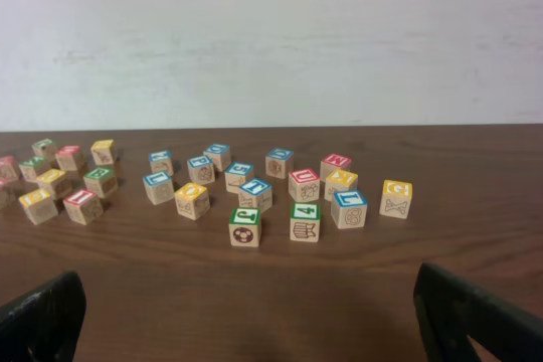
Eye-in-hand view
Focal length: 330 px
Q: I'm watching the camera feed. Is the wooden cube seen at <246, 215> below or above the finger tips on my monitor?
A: In the photo, the wooden cube seen at <246, 215> is above the finger tips.
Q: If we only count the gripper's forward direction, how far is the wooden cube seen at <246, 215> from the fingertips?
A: It's 0.228 metres.
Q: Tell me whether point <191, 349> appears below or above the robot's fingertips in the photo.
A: Point <191, 349> appears below the robot's fingertips in the photo.
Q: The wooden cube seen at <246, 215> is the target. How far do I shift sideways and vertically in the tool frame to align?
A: You'd move 0.003 metres right and 0.108 metres down.
